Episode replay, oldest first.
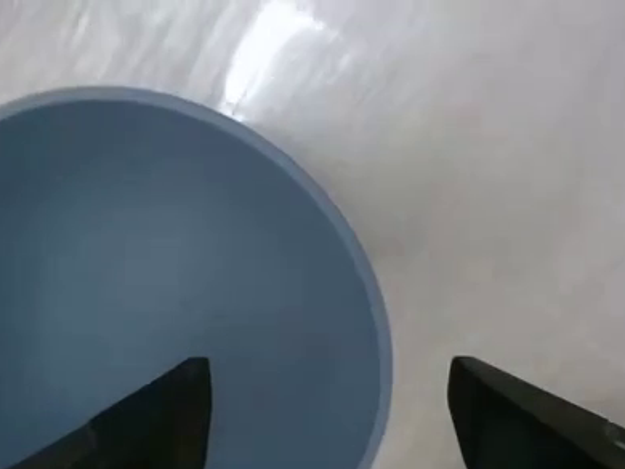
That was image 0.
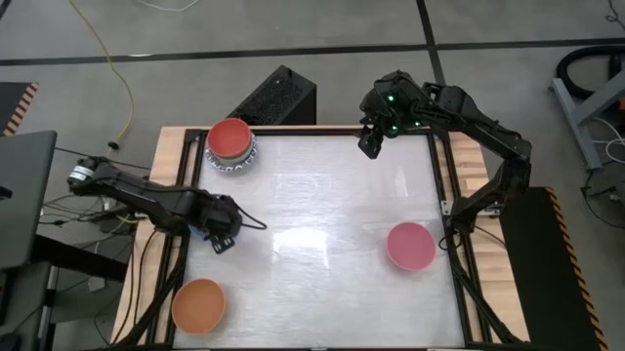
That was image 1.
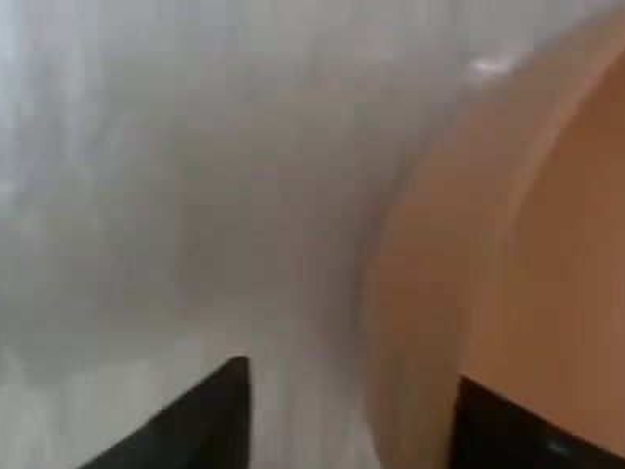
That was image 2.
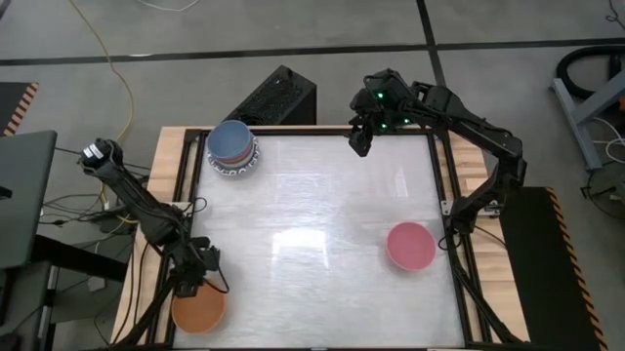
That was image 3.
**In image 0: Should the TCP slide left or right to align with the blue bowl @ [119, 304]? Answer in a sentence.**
Relative to the gripper, the blue bowl @ [119, 304] is on the left.

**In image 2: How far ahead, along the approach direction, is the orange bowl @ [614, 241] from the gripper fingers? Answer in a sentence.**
Looking down the gripper's axis, the fingertips are behind the orange bowl @ [614, 241] by 6.2cm.

